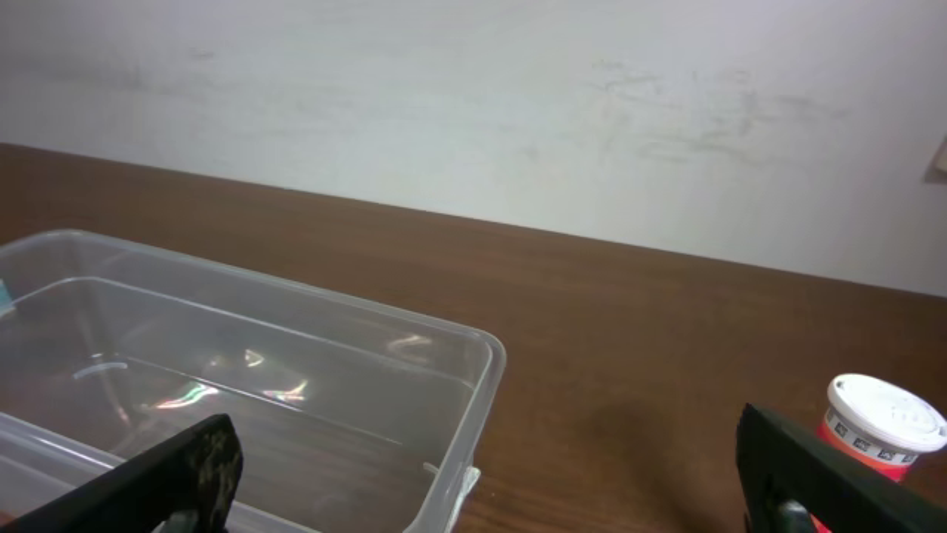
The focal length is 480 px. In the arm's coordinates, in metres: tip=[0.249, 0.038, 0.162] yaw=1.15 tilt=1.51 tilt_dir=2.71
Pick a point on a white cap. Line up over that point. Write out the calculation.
White cap: pixel (892, 415)
Where the gripper would land: below the picture
Error right in the picture ≈ 0.187 m
Error up in the picture ≈ 0.085 m
Picture right, in the arm's axes = (cos(yaw), sin(yaw)) = (cos(1.15), sin(1.15)) = (0.408, 0.913)
Picture up, in the arm's axes = (-sin(yaw), cos(yaw)) = (-0.913, 0.408)
Move = error right * picture right + error up * picture up = 0.187 * (0.408, 0.913) + 0.085 * (-0.913, 0.408) = (-0.001, 0.205) m
New position = tip + move = (0.249, 0.038) + (-0.001, 0.205) = (0.248, 0.243) m
Distance to move = sqrt((-0.001)^2 + 0.205^2) = 0.205 m
Lined up before moving (within 0.02 m)? 0.205 >= 0.02, so no
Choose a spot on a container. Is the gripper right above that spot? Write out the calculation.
Container: pixel (156, 338)
Where the gripper would land: below the picture
Error right in the picture ≈ -0.209 m
Error up in the picture ≈ 0.200 m
Picture right, in the arm's axes = (cos(yaw), sin(yaw)) = (cos(1.15), sin(1.15)) = (0.408, 0.913)
Picture up, in the arm's axes = (-sin(yaw), cos(yaw)) = (-0.913, 0.408)
Move = error right * picture right + error up * picture up = -0.209 * (0.408, 0.913) + 0.200 * (-0.913, 0.408) = (-0.268, -0.109) m
New position = tip + move = (0.249, 0.038) + (-0.268, -0.109) = (-0.019, -0.071) m
Distance to move = sqrt((-0.268)^2 + (-0.109)^2) = 0.289 m
Lined up (within 0.02 m)? 0.289 >= 0.02, so no
